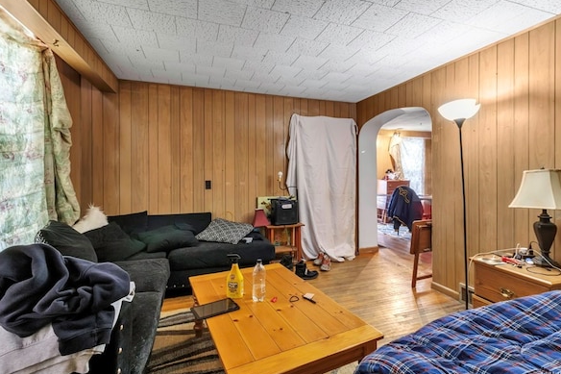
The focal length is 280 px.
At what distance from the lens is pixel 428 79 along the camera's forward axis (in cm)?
309

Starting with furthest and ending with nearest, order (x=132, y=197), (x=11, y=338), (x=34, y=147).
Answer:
1. (x=132, y=197)
2. (x=34, y=147)
3. (x=11, y=338)

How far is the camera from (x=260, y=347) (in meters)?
1.32

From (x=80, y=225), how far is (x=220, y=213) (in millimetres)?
1624

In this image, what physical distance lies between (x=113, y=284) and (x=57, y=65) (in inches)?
94.2

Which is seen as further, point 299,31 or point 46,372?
point 299,31

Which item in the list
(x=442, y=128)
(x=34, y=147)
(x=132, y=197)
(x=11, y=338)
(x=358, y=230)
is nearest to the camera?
(x=11, y=338)

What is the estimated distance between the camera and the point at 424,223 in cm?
320

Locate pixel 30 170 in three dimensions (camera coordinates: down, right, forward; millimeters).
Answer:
(-118, -1788, 2097)

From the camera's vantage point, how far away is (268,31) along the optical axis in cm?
227

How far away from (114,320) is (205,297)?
792 millimetres

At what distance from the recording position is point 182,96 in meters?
3.74

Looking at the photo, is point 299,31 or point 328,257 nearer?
point 299,31

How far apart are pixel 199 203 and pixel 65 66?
6.48ft

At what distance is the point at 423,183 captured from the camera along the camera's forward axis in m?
7.38

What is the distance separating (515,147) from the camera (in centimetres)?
229

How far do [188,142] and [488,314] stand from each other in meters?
3.53

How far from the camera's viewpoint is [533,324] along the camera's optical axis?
1.04 metres

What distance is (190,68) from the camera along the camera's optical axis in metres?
3.12

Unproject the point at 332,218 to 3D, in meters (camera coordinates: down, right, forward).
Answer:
(0.49, 0.82, 4.36)

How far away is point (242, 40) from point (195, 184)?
2003 millimetres

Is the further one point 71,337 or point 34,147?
point 34,147

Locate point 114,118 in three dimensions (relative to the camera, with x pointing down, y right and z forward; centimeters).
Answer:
(-83, -201, 352)
